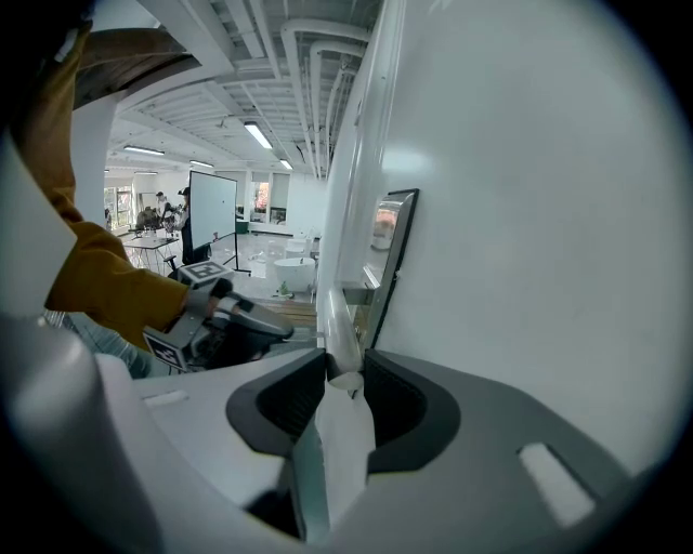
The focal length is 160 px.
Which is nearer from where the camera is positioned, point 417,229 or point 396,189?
point 417,229

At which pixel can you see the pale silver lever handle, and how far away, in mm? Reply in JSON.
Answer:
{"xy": [338, 325], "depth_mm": 122}

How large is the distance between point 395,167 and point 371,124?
0.174 metres

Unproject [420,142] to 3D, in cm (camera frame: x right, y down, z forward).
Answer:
(7.0, -12.5, 12.4)

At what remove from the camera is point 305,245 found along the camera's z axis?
3.566 m

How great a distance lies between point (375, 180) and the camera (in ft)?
0.800

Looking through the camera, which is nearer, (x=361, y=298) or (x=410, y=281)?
(x=410, y=281)

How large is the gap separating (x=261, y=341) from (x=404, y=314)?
17.2cm

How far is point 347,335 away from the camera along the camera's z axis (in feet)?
0.377

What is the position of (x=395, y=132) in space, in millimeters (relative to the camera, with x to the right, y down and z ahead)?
(66, -192, 177)

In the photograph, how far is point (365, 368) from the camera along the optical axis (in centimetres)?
9.9

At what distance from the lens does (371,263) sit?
0.198 metres

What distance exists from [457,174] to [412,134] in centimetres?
10.0

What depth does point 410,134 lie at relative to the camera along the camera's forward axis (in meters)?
0.140

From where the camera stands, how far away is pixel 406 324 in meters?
0.132

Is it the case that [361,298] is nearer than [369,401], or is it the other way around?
[369,401]

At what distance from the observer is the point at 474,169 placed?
2.81 inches

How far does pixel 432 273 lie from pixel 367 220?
17.7cm
